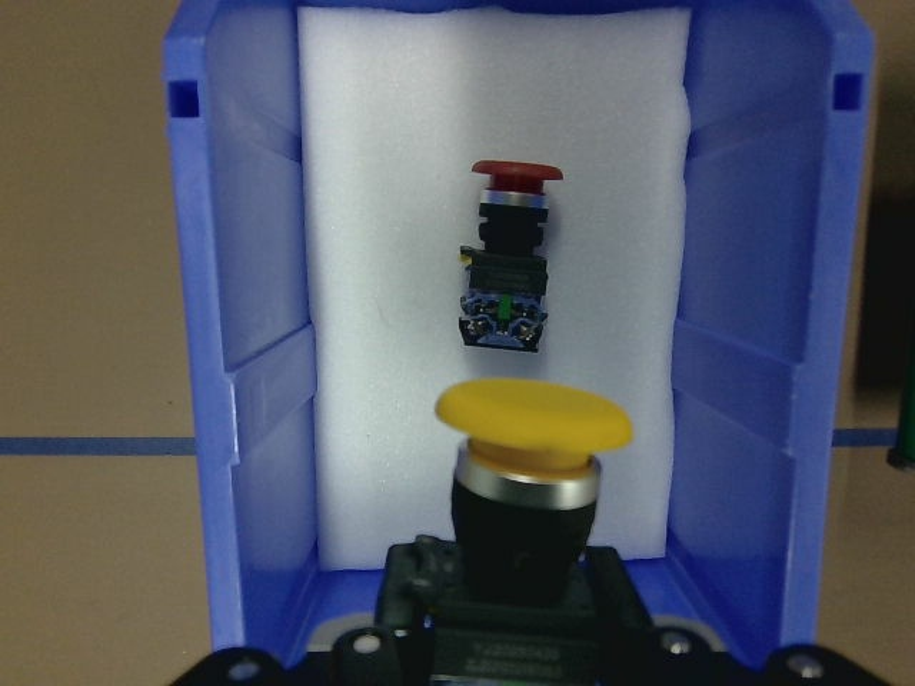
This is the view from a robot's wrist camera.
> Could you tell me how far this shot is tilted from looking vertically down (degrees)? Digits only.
9
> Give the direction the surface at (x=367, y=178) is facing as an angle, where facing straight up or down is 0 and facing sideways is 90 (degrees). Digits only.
1
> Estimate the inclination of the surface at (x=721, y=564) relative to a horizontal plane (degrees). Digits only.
88
